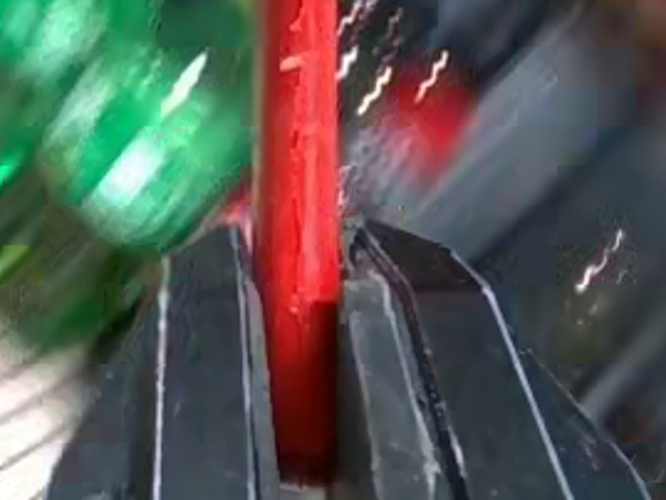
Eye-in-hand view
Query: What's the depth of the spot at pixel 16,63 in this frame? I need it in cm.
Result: I'd say 31.8 centimeters.
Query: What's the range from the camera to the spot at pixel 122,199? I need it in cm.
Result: Roughly 30.2 centimeters.
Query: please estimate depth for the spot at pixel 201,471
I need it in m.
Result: The spot at pixel 201,471 sits about 0.066 meters away.
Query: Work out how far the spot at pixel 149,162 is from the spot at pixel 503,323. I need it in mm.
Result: Somewhere around 237 millimeters.
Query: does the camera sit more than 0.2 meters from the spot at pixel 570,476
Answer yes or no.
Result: no
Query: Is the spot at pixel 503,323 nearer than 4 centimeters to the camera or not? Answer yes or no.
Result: no
